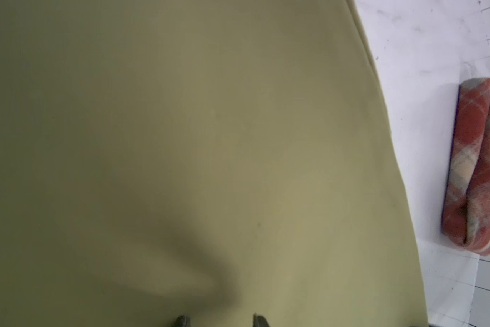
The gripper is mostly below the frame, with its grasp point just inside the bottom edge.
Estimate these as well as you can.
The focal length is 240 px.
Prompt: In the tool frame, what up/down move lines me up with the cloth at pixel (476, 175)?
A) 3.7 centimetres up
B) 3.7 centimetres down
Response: B)

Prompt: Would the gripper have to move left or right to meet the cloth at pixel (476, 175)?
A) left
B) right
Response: B)

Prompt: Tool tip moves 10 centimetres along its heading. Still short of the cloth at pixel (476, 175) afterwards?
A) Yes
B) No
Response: A)

